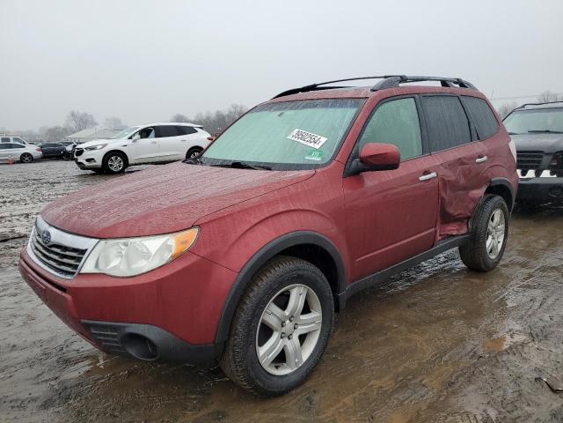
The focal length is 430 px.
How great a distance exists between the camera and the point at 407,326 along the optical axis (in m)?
3.20

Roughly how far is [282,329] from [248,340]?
0.26 m

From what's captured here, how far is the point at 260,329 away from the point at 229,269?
19.0 inches

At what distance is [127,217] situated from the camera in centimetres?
219

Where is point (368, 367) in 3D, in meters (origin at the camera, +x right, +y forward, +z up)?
(0.54, 2.70, -0.96)

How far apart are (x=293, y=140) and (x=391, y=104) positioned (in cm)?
80

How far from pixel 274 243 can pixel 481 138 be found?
269 centimetres

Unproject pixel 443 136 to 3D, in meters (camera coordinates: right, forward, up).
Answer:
(1.34, 3.59, 0.62)

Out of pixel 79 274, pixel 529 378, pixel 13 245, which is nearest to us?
pixel 79 274

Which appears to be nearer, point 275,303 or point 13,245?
point 275,303

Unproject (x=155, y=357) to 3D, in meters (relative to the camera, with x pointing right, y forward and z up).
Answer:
(-0.61, 2.11, -0.71)

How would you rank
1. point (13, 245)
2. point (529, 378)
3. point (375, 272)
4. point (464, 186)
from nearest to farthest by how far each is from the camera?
point (529, 378), point (375, 272), point (464, 186), point (13, 245)

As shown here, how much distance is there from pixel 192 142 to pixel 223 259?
13531 mm

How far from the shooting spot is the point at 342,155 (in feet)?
9.10

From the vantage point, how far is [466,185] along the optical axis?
3697 millimetres

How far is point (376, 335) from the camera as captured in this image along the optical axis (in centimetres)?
308

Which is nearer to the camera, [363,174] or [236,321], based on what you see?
[236,321]

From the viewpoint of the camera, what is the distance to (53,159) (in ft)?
93.1

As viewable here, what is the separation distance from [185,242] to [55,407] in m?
1.29

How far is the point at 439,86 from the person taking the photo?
152 inches

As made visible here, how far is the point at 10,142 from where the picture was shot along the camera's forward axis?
25.2 m

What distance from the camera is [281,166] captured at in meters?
2.85
